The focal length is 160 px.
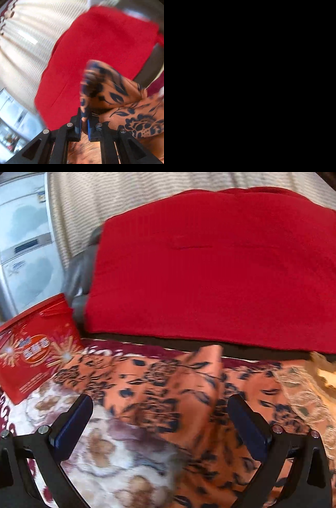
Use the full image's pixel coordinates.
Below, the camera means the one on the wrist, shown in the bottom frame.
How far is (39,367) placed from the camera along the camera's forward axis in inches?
12.39

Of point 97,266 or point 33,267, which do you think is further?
point 33,267

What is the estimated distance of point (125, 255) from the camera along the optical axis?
0.463m

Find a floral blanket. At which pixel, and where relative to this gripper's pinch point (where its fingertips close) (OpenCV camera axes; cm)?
(108, 456), offset (-7.0, 11.3, 3.0)

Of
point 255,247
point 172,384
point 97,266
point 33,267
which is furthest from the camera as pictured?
point 33,267

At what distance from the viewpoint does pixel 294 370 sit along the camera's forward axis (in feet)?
0.713

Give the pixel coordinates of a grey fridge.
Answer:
(20,249)

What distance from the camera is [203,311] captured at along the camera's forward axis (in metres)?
0.355

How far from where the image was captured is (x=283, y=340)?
276 mm

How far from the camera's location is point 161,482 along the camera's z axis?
13.2cm

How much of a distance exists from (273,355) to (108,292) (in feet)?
1.638

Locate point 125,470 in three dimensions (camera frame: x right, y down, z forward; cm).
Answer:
(-5.1, 16.4, 14.5)

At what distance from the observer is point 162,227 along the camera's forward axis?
1.346 ft

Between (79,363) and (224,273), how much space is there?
42.2cm

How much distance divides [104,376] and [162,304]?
0.737 ft

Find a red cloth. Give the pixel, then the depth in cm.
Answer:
(224, 270), 33.6 cm

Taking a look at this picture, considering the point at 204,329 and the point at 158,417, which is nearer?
the point at 158,417

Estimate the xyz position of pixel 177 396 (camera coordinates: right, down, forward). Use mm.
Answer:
(12, 73, 196)

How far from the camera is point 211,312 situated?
348 millimetres

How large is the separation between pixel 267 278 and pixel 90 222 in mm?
983

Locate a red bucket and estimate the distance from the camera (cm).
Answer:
(31,350), 29.4 cm
